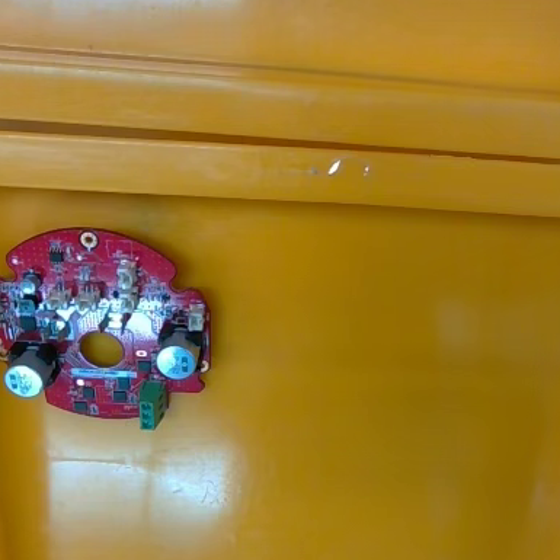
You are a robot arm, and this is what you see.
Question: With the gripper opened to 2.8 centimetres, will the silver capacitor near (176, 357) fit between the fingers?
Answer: Yes.

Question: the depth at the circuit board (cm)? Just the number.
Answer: 22.5

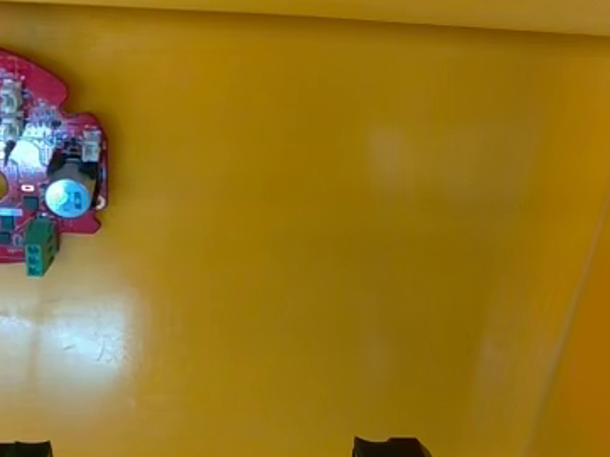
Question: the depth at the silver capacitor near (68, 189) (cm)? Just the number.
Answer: 22.2

